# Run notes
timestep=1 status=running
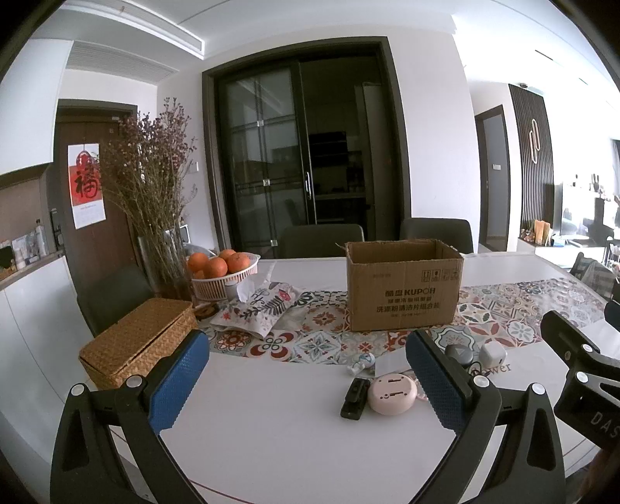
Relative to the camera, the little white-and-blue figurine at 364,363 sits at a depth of 36.1 centimeters.
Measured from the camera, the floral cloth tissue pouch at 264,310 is 49.9 centimeters away.
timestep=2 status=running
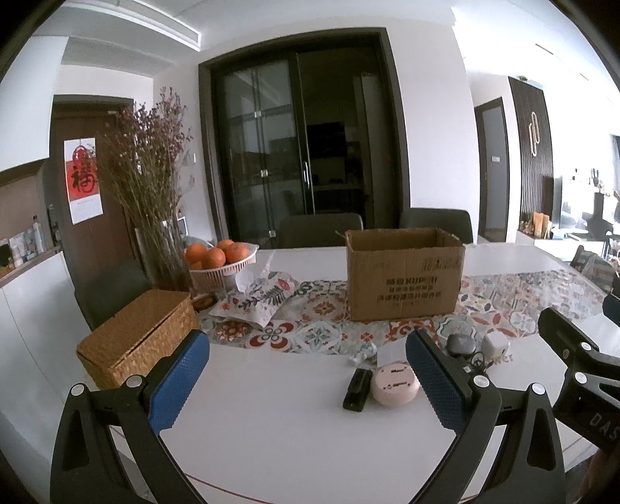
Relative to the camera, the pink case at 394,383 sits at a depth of 27.5 centimeters.
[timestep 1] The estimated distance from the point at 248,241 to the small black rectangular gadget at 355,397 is 190.5 centimeters.
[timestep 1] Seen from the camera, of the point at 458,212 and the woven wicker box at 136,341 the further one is the point at 458,212.
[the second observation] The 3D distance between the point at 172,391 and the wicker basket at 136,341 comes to 33.6 centimeters.
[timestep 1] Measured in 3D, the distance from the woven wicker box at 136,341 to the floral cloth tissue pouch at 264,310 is 27.5 centimeters.
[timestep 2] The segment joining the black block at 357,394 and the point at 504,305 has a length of 43.5 centimeters.
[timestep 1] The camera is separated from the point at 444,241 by 98.6 centimeters.
